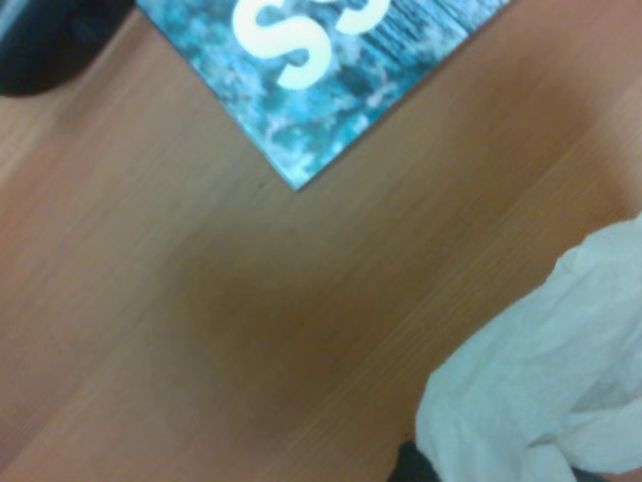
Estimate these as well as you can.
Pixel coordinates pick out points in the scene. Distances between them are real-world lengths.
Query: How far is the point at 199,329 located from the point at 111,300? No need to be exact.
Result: 18 mm.
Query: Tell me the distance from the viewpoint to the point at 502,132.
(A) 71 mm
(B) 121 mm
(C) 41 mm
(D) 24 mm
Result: (B) 121 mm
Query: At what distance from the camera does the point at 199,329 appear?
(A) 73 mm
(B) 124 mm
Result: (B) 124 mm
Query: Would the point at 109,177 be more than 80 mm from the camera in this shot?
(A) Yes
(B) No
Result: (A) Yes
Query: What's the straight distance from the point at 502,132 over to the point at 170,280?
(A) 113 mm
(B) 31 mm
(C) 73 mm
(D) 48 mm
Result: (C) 73 mm
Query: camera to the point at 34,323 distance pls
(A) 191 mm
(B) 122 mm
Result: (B) 122 mm
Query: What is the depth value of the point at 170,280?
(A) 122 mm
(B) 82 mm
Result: (A) 122 mm
